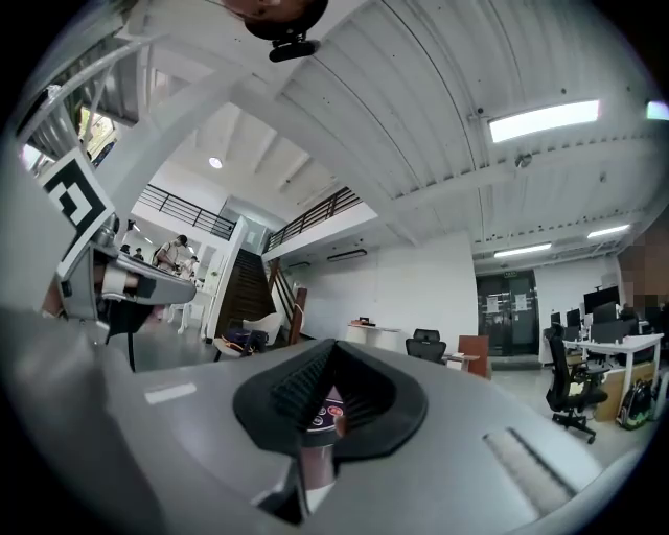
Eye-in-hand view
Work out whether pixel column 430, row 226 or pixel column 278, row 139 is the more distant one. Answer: pixel column 278, row 139
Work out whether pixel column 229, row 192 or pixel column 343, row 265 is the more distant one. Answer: pixel column 229, row 192
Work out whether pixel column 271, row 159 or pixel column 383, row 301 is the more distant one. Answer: pixel column 271, row 159
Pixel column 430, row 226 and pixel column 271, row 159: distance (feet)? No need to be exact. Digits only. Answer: 15
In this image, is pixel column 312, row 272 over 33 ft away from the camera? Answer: No.
